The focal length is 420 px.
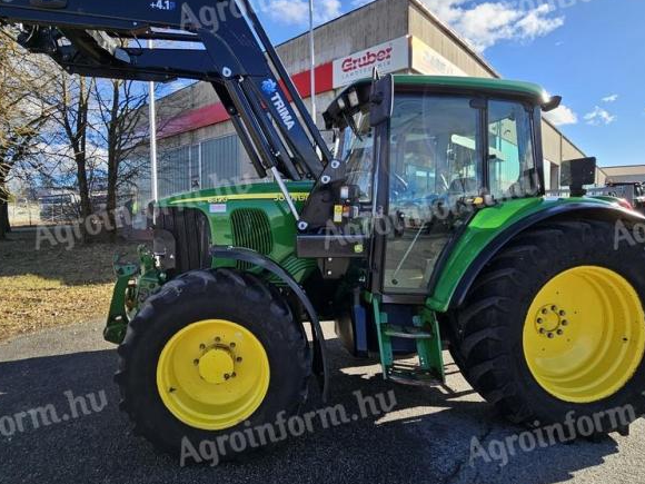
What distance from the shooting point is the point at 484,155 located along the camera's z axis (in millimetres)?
3249

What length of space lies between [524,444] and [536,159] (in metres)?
2.03

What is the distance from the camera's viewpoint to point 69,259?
11065mm

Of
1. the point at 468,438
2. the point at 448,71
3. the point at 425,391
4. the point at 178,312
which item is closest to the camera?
the point at 178,312

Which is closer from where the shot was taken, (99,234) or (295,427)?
(295,427)

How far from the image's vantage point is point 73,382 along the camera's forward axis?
3781mm

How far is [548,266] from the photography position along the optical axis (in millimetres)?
2941

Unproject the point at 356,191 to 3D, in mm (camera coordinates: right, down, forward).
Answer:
(243, -375, 3129)

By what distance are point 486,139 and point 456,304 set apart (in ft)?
4.15

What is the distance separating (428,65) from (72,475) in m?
12.6

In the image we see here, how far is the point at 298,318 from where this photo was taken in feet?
9.47

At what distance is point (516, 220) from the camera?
9.83 feet

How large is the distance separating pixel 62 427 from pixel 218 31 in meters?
3.08

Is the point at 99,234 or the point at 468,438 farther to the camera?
the point at 99,234

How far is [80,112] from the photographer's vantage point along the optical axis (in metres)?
13.0

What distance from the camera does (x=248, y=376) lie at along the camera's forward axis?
9.09ft

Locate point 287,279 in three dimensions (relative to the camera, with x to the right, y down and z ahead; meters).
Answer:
(-0.23, 0.24, 2.79)

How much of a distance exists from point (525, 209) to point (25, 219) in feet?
170

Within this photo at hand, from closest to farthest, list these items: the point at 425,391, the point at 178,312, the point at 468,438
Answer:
the point at 178,312, the point at 468,438, the point at 425,391

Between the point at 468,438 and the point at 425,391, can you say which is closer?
the point at 468,438

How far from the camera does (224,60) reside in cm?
299

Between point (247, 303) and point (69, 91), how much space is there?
11005 millimetres

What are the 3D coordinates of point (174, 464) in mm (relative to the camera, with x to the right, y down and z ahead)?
(-912, 1350, 2628)
